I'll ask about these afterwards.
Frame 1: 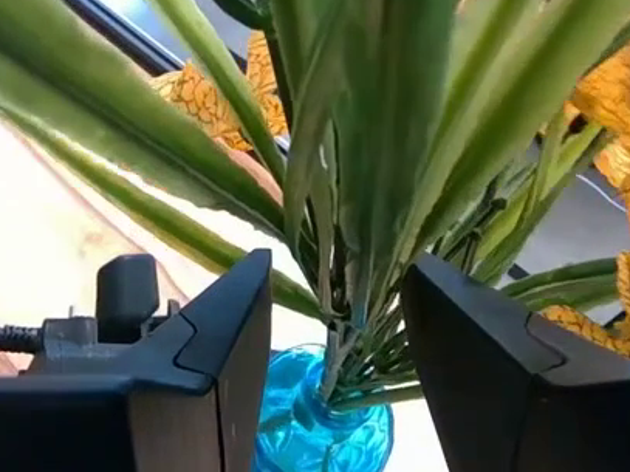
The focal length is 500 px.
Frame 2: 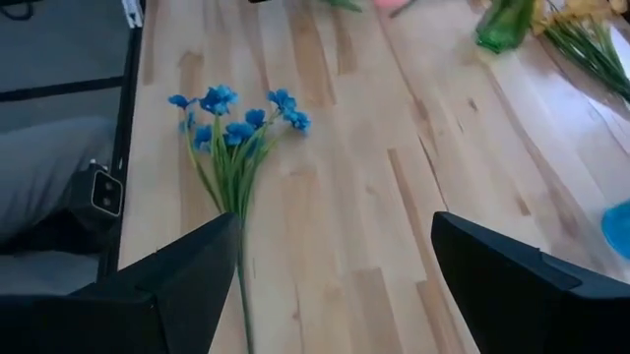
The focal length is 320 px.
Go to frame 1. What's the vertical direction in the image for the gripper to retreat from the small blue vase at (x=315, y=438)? Up
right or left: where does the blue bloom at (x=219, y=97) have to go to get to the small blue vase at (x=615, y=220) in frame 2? Right
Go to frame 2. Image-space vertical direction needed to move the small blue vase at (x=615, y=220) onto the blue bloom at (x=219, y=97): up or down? Up
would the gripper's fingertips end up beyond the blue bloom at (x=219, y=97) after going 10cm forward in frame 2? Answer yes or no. No
